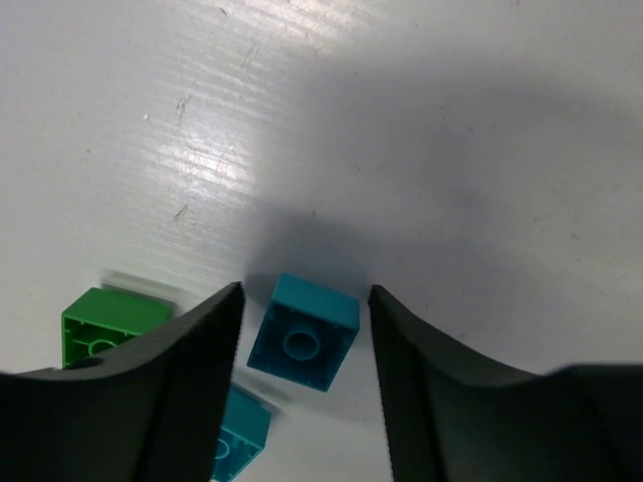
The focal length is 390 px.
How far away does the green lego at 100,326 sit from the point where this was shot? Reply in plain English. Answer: Depth: 5.8 in.
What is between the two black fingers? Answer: A teal brick is between the two black fingers.
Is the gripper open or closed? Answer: The gripper is open.
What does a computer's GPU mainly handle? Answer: Graphics and parallel calculations
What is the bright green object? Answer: A toy building brick
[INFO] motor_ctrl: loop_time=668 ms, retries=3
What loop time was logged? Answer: The logged loop time was 668 ms.
